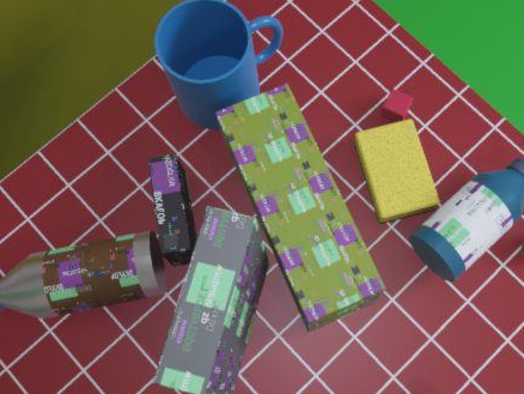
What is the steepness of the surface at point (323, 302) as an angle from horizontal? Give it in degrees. Around 0°.
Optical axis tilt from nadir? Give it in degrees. Around 17°.
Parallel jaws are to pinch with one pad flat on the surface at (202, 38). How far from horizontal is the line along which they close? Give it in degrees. Around 0°.
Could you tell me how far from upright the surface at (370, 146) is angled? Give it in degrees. Around 90°.
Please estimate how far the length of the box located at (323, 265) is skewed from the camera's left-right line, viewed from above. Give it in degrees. Around 67°.
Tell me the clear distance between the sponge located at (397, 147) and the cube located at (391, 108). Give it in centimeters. Around 0.4 cm.
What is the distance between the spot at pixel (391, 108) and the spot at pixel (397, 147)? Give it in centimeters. Around 4.4 cm.
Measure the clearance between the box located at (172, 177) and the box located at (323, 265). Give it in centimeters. Around 4.9 cm.
